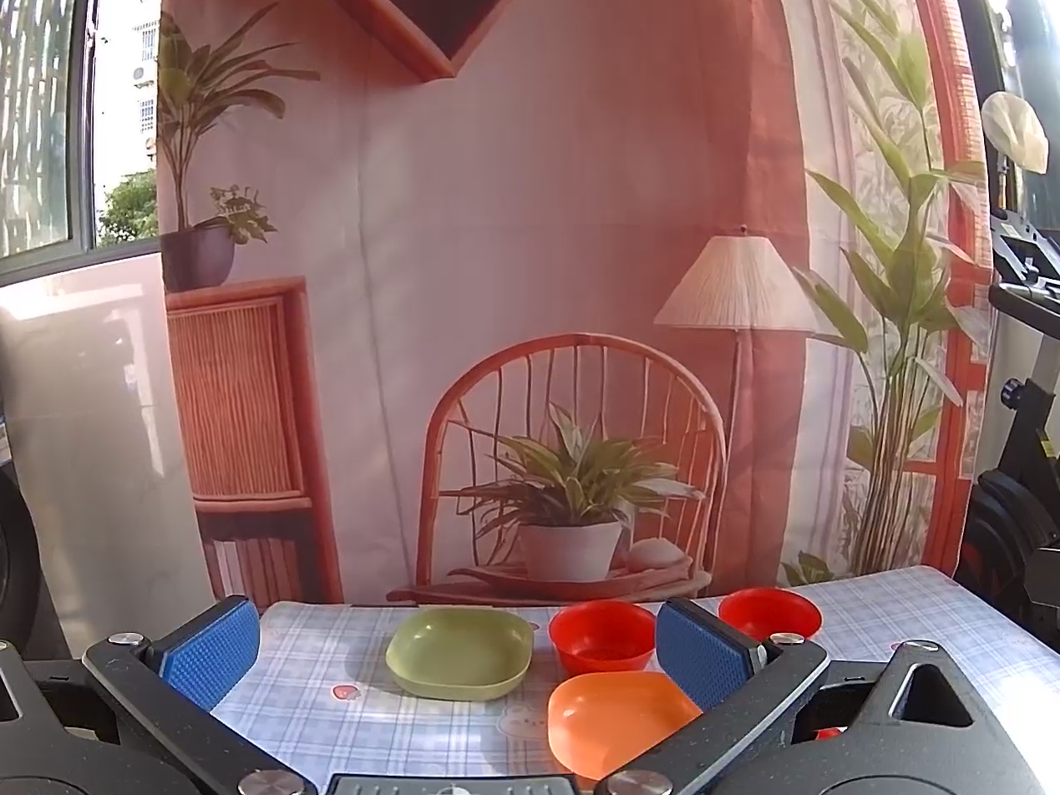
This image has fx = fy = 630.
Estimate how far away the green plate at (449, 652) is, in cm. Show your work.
Actual span ≈ 15.3 cm
Edges: (386, 654), (531, 654)
Span in pixels = 531 - 386 = 145 px
Depth = focal length * actual span / span in pixels = 630 * 15.3 / 145 = 66.5 cm
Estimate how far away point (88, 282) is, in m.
1.155
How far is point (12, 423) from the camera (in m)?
1.236
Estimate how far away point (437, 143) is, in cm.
70.8
